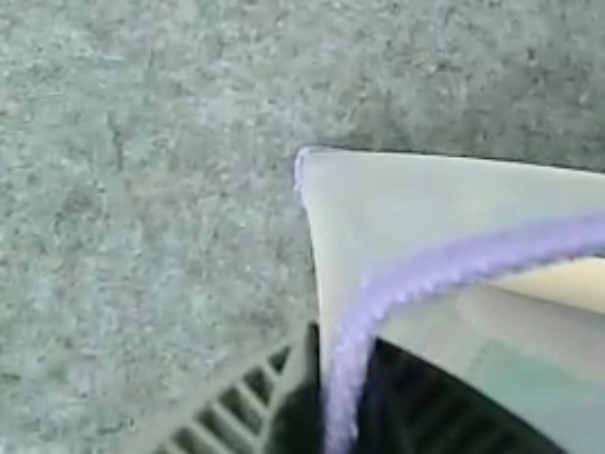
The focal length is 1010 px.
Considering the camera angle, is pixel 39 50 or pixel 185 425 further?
pixel 39 50

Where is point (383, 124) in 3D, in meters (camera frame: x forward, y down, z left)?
(0.316, -0.032, -0.025)

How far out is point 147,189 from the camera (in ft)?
1.011

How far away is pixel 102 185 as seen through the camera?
1.009ft

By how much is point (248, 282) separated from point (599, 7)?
0.477 feet

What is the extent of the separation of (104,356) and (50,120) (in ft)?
0.234

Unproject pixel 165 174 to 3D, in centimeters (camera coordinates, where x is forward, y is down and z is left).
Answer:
(30.9, -1.6, 4.1)

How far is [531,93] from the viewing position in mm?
320

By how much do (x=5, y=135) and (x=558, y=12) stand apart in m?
0.176

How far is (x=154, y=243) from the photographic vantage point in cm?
30.6

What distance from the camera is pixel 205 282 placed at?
30.6 cm

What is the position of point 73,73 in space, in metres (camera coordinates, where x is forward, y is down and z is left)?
(0.311, -0.046, 0.068)

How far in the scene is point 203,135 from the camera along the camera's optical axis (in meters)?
0.311

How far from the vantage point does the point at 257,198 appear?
0.310 meters

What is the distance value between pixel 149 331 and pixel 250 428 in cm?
19.1

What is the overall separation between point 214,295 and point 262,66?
0.236 feet

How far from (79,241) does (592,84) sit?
16.7 centimetres

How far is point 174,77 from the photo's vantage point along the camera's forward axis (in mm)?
313

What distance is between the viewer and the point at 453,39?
321mm
